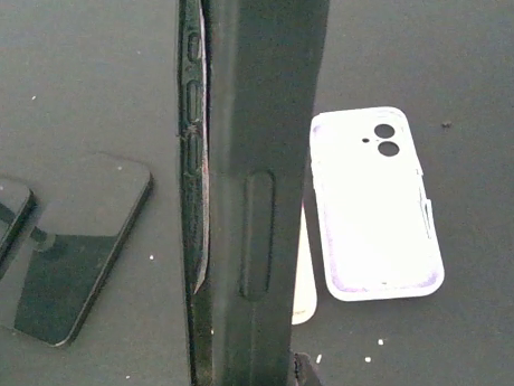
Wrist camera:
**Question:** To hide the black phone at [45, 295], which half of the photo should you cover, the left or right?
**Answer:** left

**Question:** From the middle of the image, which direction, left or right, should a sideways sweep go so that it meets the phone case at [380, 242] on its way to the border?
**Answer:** right

